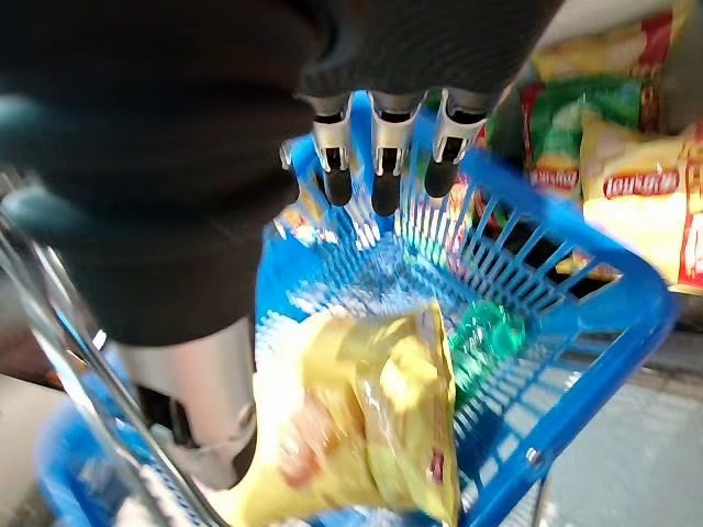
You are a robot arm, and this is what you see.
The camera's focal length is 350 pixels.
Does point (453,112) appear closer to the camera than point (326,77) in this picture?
no

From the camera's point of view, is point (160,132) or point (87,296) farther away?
point (87,296)

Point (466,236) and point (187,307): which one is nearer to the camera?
point (187,307)

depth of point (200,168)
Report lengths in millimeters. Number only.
54

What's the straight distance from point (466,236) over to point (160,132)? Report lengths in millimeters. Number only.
370

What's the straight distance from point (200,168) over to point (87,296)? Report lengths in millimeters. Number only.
39

